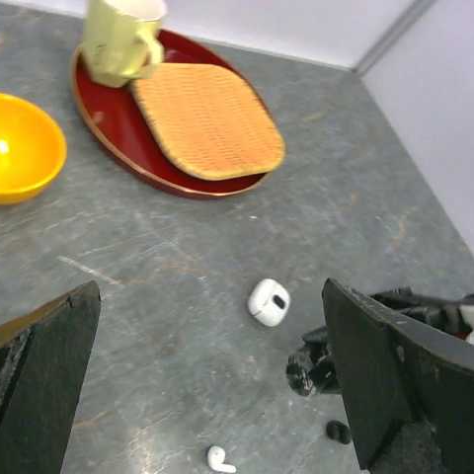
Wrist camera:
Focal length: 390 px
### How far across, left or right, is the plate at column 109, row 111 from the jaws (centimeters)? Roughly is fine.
13cm to the left

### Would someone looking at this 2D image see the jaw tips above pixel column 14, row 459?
yes

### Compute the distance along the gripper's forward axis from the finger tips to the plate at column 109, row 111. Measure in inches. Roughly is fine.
14in

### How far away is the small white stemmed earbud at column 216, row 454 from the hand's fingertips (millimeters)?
263mm

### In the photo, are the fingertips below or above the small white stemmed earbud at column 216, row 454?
above

